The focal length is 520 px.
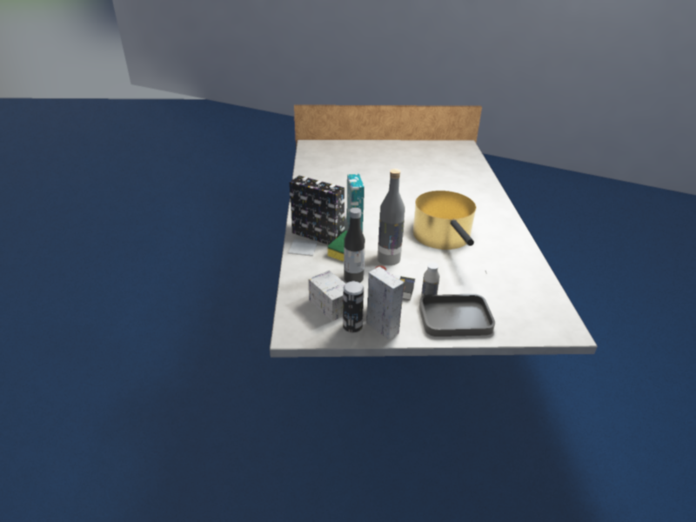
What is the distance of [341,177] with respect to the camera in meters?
2.114

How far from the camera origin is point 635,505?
1892mm

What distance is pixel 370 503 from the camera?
6.184 ft

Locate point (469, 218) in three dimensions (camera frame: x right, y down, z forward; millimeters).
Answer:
(384, -134, 1643)

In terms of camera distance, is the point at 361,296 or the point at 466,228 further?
the point at 466,228

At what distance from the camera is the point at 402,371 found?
2.417 metres

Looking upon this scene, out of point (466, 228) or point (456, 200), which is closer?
point (466, 228)

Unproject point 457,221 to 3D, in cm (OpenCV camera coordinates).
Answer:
(34.1, -12.4, 162.3)

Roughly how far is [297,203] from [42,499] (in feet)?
4.685

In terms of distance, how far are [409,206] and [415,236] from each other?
218 mm

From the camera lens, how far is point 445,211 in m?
1.819

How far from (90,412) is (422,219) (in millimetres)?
1625

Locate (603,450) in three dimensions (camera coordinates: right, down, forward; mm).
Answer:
(1025, 759, 2083)

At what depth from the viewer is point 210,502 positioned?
1879mm

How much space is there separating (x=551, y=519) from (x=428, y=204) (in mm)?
1200

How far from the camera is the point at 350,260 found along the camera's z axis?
4.858 ft

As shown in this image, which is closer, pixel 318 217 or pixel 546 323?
pixel 546 323

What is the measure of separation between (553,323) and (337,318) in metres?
0.584

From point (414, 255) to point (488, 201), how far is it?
0.488 meters

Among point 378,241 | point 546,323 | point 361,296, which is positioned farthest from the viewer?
point 378,241

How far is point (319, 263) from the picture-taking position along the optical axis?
1.612 metres

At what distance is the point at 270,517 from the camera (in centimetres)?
183.7

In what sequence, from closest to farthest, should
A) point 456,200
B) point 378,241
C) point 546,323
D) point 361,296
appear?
point 361,296 < point 546,323 < point 378,241 < point 456,200
